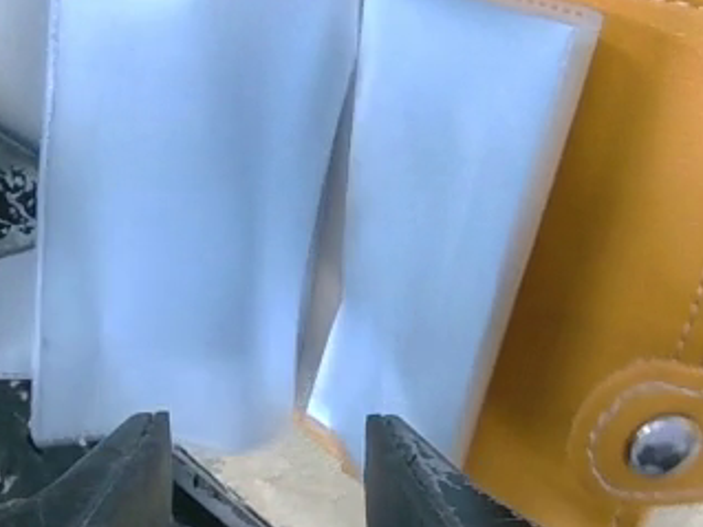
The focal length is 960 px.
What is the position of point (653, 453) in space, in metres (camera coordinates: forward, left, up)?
(0.125, -0.038, -0.024)

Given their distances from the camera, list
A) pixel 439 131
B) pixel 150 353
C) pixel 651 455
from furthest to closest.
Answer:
pixel 150 353 > pixel 439 131 > pixel 651 455

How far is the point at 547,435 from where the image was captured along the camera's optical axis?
15.9 centimetres

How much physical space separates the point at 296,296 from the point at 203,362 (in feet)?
0.068

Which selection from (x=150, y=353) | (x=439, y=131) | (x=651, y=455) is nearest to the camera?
(x=651, y=455)

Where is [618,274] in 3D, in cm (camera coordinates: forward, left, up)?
(14.7, -3.9, -0.2)

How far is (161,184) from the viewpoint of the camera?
156 millimetres

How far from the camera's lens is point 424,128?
14.7cm

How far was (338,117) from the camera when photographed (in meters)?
0.161

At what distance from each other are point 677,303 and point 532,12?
0.047 meters

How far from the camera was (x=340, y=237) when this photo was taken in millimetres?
168

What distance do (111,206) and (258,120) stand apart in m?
0.028

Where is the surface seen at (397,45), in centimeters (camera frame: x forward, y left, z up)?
(14.9, -0.7, 3.4)

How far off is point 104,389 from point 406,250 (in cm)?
6.0

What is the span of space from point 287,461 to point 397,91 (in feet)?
0.319

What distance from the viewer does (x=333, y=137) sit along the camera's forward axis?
160 millimetres

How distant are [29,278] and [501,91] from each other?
8.9cm

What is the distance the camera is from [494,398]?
0.164 meters

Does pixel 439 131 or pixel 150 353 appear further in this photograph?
pixel 150 353

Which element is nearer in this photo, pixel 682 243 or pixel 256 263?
pixel 682 243

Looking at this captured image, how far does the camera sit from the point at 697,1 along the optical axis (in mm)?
133

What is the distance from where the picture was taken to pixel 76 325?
0.163 metres

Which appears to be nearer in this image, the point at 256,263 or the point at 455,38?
the point at 455,38
